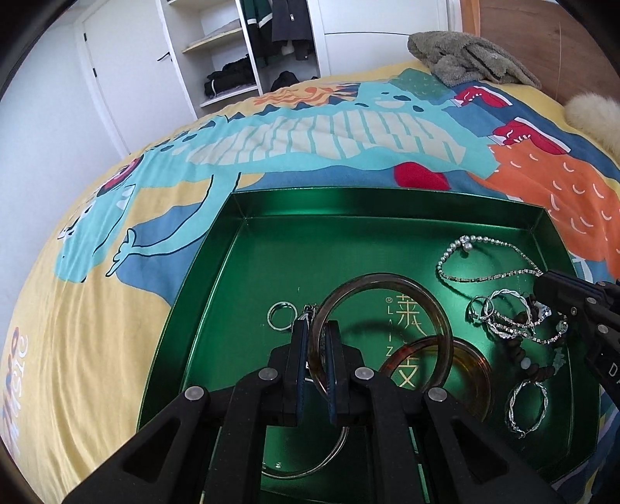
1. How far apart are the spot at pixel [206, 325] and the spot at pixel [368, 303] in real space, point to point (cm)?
It's about 12 centimetres.
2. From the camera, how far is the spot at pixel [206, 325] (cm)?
It's 16 centimetres away.
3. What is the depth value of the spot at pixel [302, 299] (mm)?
164 millimetres from the camera.
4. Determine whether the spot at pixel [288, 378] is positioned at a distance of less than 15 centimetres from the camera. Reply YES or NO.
YES
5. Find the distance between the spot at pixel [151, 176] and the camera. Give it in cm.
37 centimetres, roughly.
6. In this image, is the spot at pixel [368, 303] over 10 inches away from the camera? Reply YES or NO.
NO
